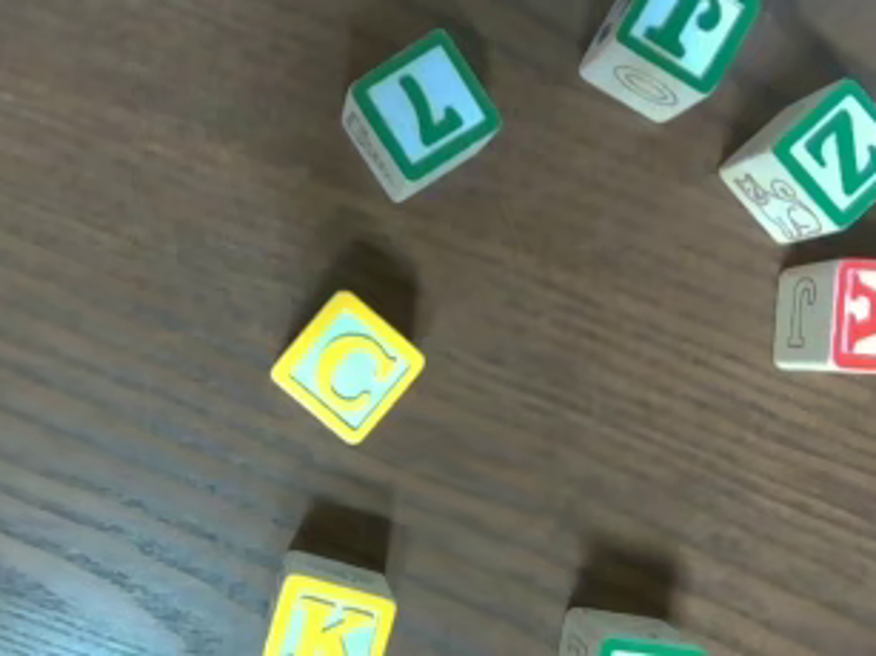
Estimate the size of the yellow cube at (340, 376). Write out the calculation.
Real size ≈ 3.0 cm
Edges: (310, 412), (386, 323)
Size in pixels = √((386 - 310)² + (412 - 323)²) = 117 px
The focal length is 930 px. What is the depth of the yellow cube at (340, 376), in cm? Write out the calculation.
Distance = focal length · real size / size in pixels = 930 · 3.0 / 117 = 23.8 cm
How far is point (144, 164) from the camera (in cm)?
26.6
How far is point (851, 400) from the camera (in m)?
0.277
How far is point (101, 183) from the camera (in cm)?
26.6
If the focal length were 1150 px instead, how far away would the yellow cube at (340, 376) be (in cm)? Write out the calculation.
Distance = focal length · real size / size in pixels = 1150 · 3.0 / 117 = 29.5 cm
